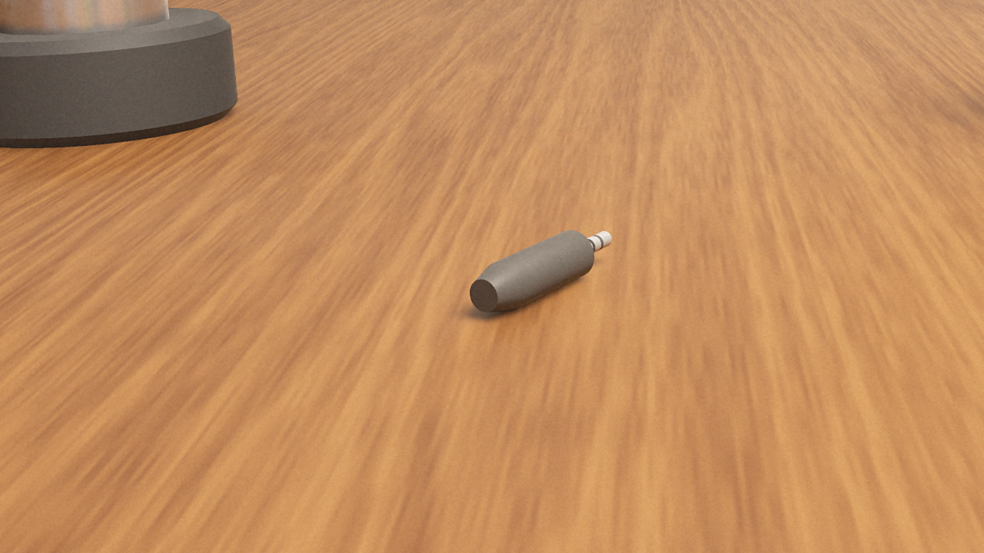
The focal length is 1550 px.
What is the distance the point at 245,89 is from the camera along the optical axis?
0.610 metres

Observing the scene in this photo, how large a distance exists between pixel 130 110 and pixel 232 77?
51mm

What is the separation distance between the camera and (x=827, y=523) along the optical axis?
8.36 inches

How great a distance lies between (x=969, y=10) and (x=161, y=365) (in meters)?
0.550

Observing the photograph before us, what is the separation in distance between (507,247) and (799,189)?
8.8 centimetres

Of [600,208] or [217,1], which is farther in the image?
[217,1]

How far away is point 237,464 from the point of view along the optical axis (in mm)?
243

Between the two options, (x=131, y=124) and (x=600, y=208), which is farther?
(x=131, y=124)

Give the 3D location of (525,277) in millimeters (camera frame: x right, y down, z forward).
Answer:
(7, 0, 309)

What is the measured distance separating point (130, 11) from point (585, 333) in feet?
0.938

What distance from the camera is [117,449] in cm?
25.1

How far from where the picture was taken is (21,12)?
1.701 feet

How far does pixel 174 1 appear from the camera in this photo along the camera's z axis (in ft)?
3.186

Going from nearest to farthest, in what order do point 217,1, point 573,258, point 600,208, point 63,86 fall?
point 573,258
point 600,208
point 63,86
point 217,1

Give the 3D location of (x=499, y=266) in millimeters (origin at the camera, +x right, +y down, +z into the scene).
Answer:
(1, -2, 308)

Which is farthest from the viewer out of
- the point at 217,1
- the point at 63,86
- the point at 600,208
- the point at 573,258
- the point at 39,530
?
the point at 217,1

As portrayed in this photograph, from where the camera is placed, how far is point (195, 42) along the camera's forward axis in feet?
1.710

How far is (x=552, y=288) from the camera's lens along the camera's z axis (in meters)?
0.319

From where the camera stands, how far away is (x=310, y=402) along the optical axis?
268 mm

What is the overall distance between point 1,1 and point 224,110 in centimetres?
8.2

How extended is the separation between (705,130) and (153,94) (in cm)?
18.1

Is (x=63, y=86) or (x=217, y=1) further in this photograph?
(x=217, y=1)

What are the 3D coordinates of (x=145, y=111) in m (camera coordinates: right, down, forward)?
(-0.114, -0.055, 0.511)
